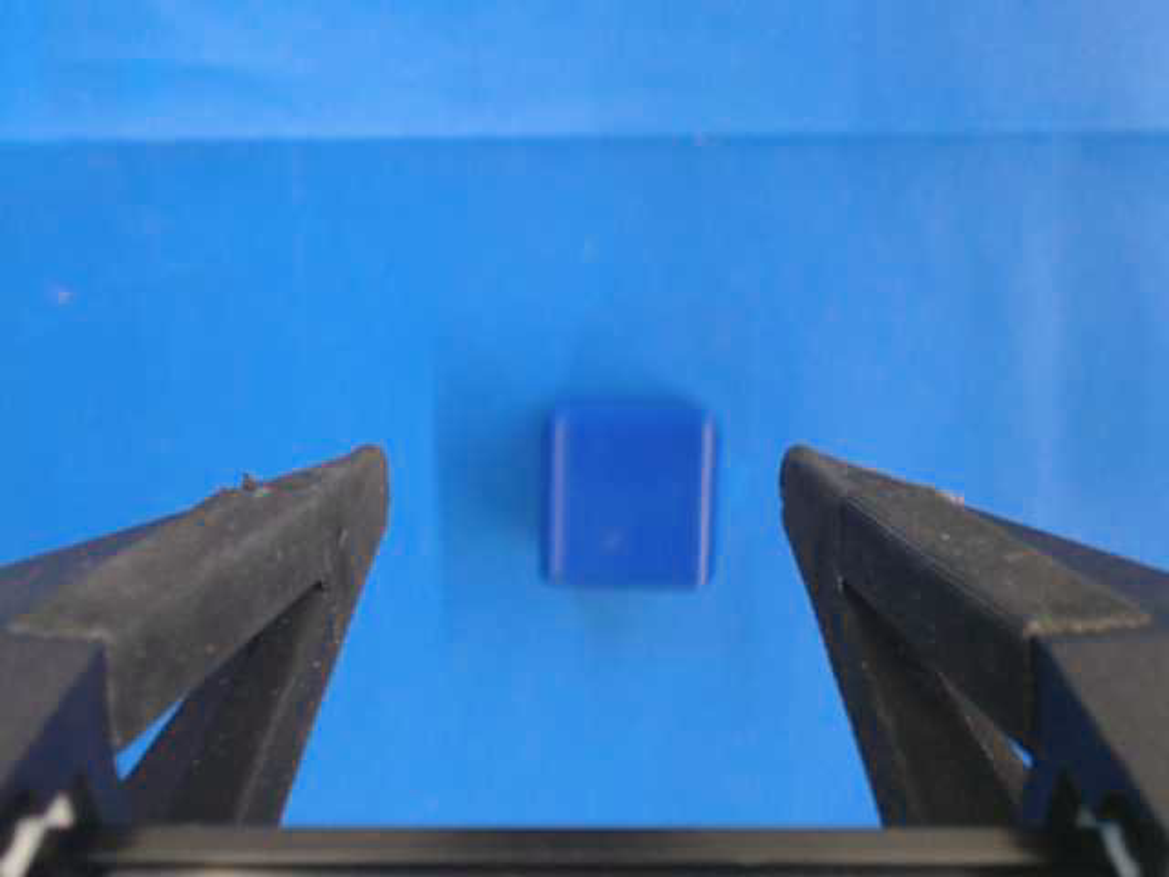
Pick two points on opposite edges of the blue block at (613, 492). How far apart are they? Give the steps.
Real size ≈ 4.0 cm
Edges: (540, 491), (714, 495)
Size in the image = √((714 - 540)² + (495 - 491)²) = 174 px
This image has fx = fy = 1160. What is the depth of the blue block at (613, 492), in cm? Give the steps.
Depth = focal length · real size / size in the image = 1160 · 4.0 / 174 = 26.7 cm
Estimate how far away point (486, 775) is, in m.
0.309
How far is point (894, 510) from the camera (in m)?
0.127
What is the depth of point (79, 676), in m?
0.090
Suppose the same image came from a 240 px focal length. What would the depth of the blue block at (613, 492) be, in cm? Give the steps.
Depth = focal length · real size / size in the image = 240 · 4.0 / 174 = 5.5 cm
